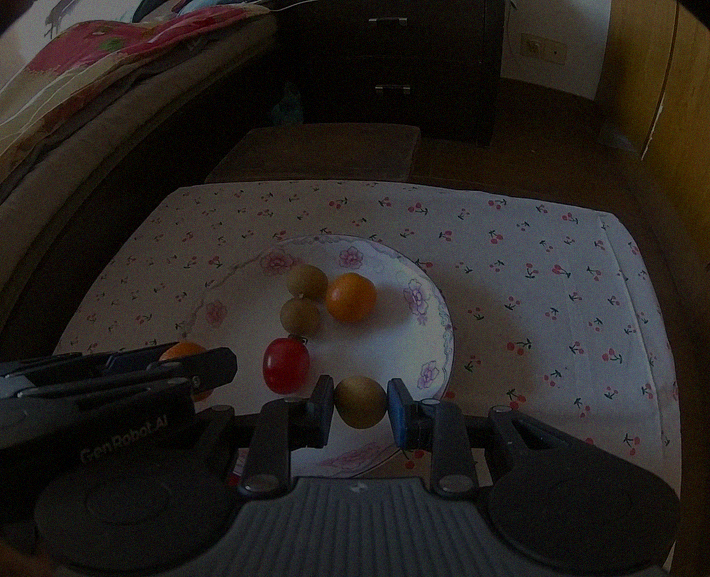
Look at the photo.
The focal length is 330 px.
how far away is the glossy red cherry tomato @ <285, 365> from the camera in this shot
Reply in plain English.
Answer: It's roughly 19.6 centimeters from the lens.
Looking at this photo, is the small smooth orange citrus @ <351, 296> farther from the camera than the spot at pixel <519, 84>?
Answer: No
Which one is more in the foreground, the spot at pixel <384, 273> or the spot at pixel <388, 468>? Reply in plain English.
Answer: The spot at pixel <388, 468> is closer.
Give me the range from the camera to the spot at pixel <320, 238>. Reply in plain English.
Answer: Looks like 25.5 centimeters.
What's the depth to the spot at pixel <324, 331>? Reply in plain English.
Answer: Maybe 23.5 centimeters.
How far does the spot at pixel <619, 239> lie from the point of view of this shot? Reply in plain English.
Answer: Estimated at 25.8 centimeters.
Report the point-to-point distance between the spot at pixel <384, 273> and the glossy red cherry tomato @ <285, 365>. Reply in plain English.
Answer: It comes to 9.9 centimeters.
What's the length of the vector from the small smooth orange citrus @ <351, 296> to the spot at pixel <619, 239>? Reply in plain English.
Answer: My estimate is 28.5 centimeters.
